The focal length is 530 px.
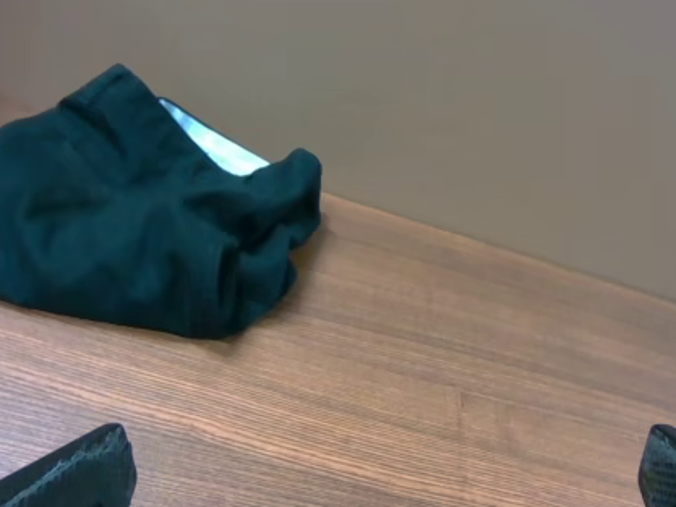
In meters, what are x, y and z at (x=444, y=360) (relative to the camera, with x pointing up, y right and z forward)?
(-0.085, 0.085, 0.411)

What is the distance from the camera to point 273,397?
33.5 centimetres

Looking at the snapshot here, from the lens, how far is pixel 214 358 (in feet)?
1.158

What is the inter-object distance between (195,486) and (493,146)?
17.70 inches

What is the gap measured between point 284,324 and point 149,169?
0.198 m

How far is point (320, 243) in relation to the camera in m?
0.522

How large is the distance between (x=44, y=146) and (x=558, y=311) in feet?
1.608

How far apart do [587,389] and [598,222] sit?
9.69 inches

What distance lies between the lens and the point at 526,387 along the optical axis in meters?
0.404

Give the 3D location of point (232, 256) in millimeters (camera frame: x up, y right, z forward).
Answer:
(-2, -70, 364)

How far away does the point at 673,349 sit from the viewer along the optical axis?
523mm

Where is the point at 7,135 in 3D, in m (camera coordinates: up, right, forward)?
(0.090, -0.250, 0.427)

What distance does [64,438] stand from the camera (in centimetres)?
28.0

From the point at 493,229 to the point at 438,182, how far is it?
9.0 centimetres

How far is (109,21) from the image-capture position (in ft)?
1.883

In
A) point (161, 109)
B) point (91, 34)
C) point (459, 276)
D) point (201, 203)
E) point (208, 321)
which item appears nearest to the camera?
point (208, 321)

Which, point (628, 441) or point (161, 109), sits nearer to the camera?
point (628, 441)

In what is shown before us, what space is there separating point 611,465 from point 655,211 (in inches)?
13.44

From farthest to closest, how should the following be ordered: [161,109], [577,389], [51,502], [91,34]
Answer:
[91,34]
[161,109]
[577,389]
[51,502]

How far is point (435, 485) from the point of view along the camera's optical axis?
0.305 metres

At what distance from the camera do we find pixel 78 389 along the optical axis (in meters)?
0.307

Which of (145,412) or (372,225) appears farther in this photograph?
(372,225)

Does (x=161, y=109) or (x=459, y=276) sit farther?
(x=459, y=276)
